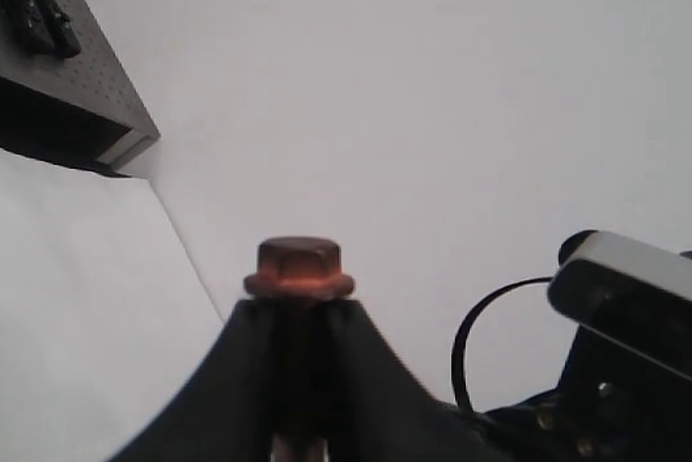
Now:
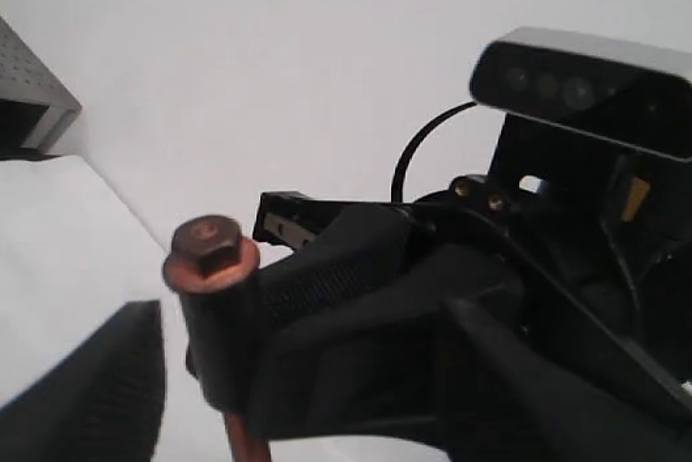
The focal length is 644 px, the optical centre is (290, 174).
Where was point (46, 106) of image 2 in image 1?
[129, 128]
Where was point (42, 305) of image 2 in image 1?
[87, 315]
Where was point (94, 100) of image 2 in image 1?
[172, 132]
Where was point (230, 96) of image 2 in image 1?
[302, 154]
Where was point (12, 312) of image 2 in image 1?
[60, 315]
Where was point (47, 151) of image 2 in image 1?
[118, 169]
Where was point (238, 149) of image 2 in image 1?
[299, 206]
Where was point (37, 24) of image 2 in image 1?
[137, 51]
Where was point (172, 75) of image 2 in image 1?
[251, 123]
